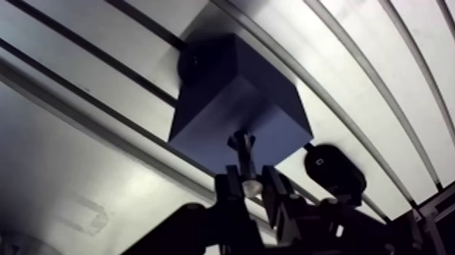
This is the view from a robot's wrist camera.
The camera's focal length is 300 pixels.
1. Rotate this image 180 degrees: would the bolt located at 242,148 then appear lower than the blue block located at 236,93?
no
2. If the gripper ignored the item closer to the image's bottom edge, which of the blue block located at 236,93 or the bolt located at 242,148 would it pick?
the blue block
